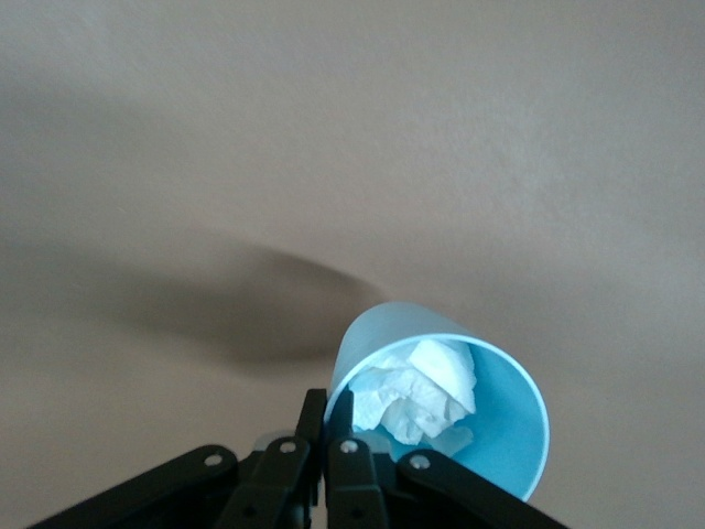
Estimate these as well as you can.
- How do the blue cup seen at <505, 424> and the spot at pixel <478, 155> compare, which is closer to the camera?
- the blue cup seen at <505, 424>
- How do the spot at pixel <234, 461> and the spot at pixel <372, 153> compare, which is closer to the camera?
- the spot at pixel <234, 461>
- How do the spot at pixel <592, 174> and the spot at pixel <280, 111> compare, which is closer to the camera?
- the spot at pixel <280, 111>
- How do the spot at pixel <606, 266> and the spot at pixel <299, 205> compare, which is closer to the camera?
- the spot at pixel <299, 205>
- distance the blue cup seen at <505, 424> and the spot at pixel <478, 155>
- 14.2 cm
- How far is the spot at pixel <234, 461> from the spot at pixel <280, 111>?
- 16.4 cm
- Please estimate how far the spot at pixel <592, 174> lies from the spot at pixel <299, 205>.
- 17.1 cm
